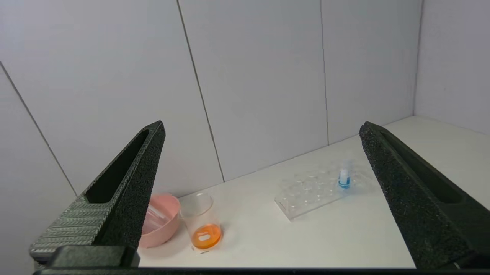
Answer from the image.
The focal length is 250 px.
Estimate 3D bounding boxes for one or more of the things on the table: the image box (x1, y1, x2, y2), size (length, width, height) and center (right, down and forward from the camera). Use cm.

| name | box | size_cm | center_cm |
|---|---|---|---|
| clear plastic cup | [180, 193, 222, 250] | [18.2, 8.5, 3.2] | [-11.6, 20.3, 63.8] |

